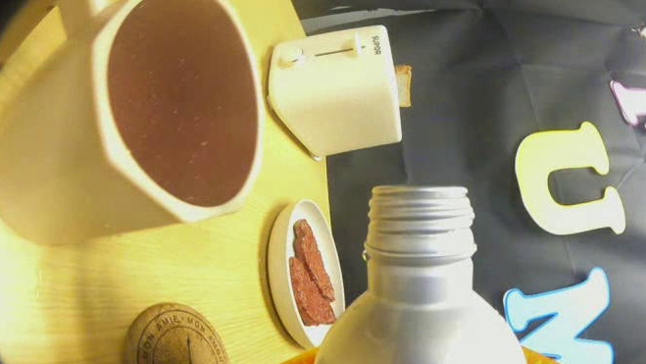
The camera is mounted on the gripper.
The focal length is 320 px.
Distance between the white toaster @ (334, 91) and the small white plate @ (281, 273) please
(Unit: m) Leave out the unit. 0.232
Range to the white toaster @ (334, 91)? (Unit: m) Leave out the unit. 0.362
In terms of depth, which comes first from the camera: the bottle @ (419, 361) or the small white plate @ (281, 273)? bottle
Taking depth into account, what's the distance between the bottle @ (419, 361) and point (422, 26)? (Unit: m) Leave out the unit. 0.999
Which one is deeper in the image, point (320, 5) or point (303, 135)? point (320, 5)
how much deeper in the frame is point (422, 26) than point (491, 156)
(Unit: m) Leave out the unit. 0.170
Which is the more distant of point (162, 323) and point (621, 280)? point (621, 280)
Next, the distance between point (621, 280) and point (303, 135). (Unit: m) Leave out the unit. 0.802
